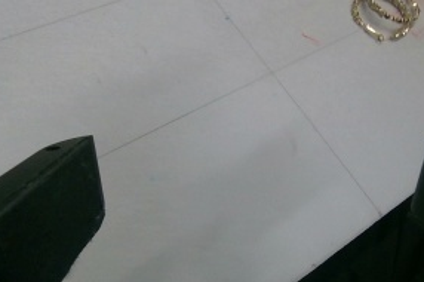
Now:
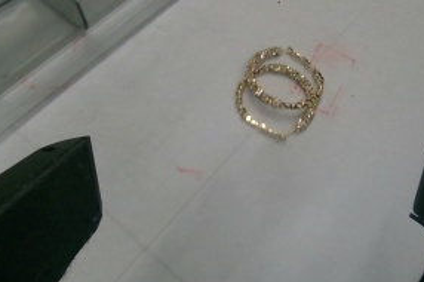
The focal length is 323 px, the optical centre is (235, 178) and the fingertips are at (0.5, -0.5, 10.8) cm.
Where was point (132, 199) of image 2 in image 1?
[268, 41]
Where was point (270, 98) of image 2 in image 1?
[379, 8]
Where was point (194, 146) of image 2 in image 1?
[317, 24]
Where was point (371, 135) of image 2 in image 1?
out of view
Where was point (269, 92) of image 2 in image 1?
[378, 3]
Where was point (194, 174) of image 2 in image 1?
[313, 41]
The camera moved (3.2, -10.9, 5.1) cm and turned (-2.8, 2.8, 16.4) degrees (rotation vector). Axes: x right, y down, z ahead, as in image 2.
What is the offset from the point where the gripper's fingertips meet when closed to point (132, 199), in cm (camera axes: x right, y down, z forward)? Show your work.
Match in image 1: (268, 41)
Lens distortion: small
Corrected for the turn = (268, 41) rotated by (2.8, -2.8, -16.4) degrees = (210, 21)
Disparity in y = 21 - 199 = -178 px
Pixels from centre = 21 - 178 = -157 px
Depth = (focal length * move down - pixels from centre * move ahead) / disparity = (323 * (-10.9) - (-157) * 5.1) / (-178) = (-3520.7 - (-800.7)) / (-178) = -2720 / (-178) = 15.3 cm
Right of the camera = (x - centre x) * depth / focal length = (132 - 235) * 15.3 / 323 = -4.9 cm
Down from the camera = (y - centre y) * depth / focal length = (199 - 178) * 15.3 / 323 = 1.0 cm
From the fingertips = (right, down, depth) - fingertips = (-4.9, 1.0, 15.3) - (0.5, -0.5, 10.8) = (-5.4, 1.5, 4.5) cm
Is that point where the fingertips would close? no
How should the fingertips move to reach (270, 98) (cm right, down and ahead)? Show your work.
Match in image 1: (379, 8)
Lens distortion: small
Corrected for the turn = (379, 8) rotated by (2.8, -2.8, -16.4) degrees = (308, -42)
Disparity in y = -42 - 98 = -140 px
Pixels from centre = -42 - 178 = -220 px
Depth = (focal length * move down - pixels from centre * move ahead) / disparity = (323 * (-10.9) - (-220) * 5.1) / (-140) = (-3520.7 - (-1122)) / (-140) = -2398.7 / (-140) = 17.1 cm
Right of the camera = (x - centre x) * depth / focal length = (270 - 235) * 17.1 / 323 = 1.9 cm
Down from the camera = (y - centre y) * depth / focal length = (98 - 178) * 17.1 / 323 = -4.2 cm
From the fingertips = (right, down, depth) - fingertips = (1.9, -4.2, 17.1) - (0.5, -0.5, 10.8) = (1.4, -3.7, 6.3) cm
Is that point where the fingertips would close? no
